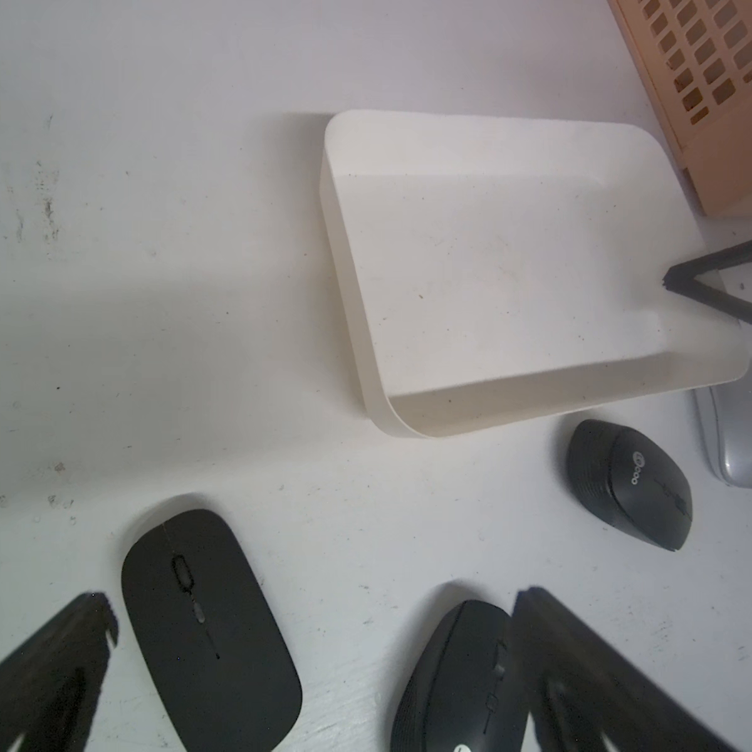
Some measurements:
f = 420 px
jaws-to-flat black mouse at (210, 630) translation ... 49mm left, 101mm down and 61mm forward.
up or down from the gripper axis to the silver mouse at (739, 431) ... Down.
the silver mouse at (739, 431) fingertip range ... 378mm.
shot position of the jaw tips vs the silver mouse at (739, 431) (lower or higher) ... Lower.
